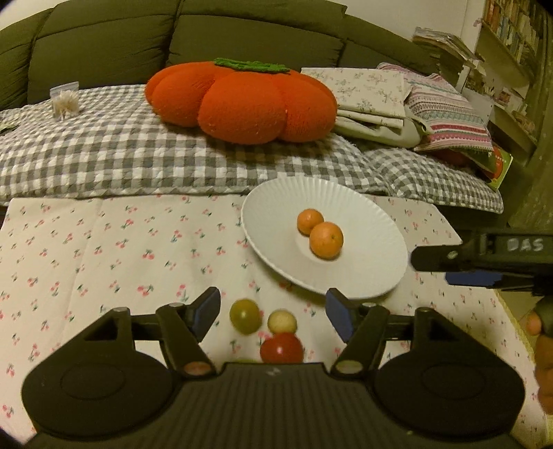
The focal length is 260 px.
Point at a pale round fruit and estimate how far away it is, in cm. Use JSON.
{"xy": [282, 321], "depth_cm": 22.2}
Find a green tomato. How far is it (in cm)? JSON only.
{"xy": [245, 315], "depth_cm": 21.8}
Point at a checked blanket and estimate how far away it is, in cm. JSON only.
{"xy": [104, 155], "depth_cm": 30.9}
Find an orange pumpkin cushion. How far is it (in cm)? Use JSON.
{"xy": [242, 100], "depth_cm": 32.2}
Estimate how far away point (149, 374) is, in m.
0.053
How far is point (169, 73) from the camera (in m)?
0.354
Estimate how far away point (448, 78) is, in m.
0.867
